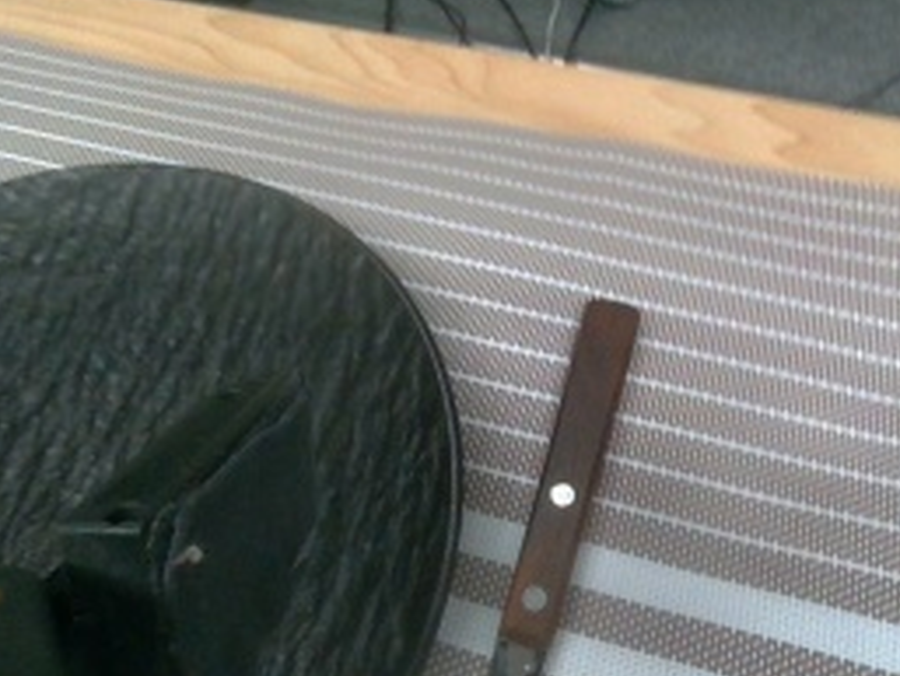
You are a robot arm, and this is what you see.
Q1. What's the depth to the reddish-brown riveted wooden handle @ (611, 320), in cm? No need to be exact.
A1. 22 centimeters or so.

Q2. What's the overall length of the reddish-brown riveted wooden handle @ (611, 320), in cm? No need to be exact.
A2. Best guess, 10 centimeters.

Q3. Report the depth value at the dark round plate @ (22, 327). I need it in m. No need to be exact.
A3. 0.22 meters from the camera.

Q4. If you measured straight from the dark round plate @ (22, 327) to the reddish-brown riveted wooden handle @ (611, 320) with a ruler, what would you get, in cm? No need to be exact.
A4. ~17 centimeters

